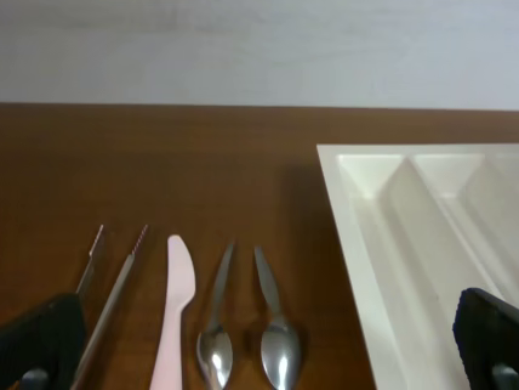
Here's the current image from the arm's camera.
> If a horizontal line swept down the image from its top edge, which would it touch first, the thin metal utensil at (119, 284) or the spoon at (280, 348)?
[A] the spoon [B] the thin metal utensil
[B] the thin metal utensil
> If the arm adds an item to the left end of the row formed by the thin metal utensil at (119, 284) and the spoon at (280, 348), which one does it go next to, the spoon at (280, 348) or the thin metal utensil at (119, 284)?
[A] the spoon [B] the thin metal utensil
[B] the thin metal utensil
> In 'from the camera, the thin metal utensil at (119, 284) is on the ___ of the spoon at (280, 348)', which option is incorrect, left or right?
[A] right [B] left
[A] right
